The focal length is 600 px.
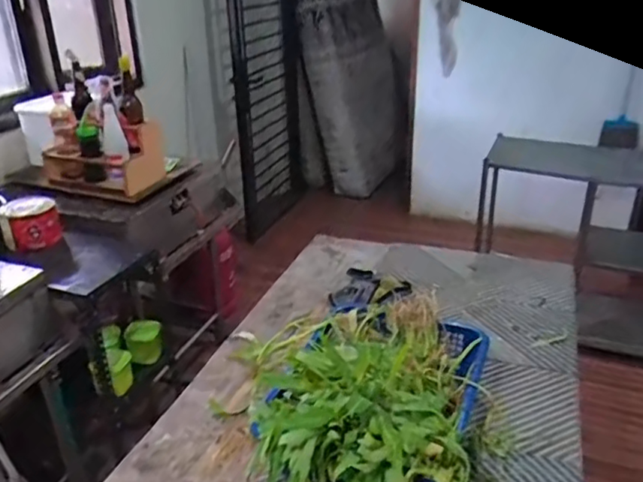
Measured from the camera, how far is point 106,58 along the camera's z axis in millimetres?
2326

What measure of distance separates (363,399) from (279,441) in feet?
0.35

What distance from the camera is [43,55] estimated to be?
80.58 inches

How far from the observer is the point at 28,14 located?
1.96m

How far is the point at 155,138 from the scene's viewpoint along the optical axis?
1.83 metres

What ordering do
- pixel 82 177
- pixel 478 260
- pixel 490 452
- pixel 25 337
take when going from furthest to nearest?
pixel 82 177
pixel 25 337
pixel 478 260
pixel 490 452

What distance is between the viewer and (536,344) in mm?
1054

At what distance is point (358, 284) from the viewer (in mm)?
1186

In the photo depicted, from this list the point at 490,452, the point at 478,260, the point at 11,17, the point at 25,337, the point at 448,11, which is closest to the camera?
the point at 490,452

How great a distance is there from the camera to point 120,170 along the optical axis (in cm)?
176.0

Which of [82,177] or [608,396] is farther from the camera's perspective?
[608,396]

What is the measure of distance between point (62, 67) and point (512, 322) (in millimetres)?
1806

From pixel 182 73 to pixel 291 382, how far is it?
84.15 inches

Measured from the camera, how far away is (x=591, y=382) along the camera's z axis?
251.3cm

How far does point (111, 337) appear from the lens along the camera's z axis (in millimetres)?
1672

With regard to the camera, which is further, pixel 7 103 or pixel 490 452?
pixel 7 103

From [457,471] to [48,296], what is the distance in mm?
1162

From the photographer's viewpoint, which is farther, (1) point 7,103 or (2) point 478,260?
(1) point 7,103

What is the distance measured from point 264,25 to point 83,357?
1.74m

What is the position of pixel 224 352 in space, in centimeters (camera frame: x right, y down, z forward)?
(-16.8, 19.3, 103.2)

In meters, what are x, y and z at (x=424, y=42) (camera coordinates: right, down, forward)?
(0.464, -0.892, 2.687)

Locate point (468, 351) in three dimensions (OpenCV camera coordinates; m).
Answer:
(0.211, 0.159, 0.859)

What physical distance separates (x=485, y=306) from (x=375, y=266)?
0.26m
